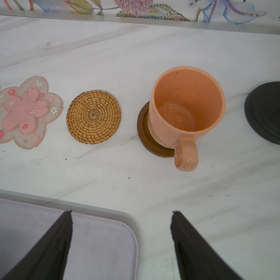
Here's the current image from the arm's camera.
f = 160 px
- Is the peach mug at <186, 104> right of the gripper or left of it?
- Right.
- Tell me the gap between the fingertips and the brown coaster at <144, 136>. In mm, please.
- 196 millimeters.
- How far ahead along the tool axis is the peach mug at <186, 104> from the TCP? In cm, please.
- 19.8 centimeters.
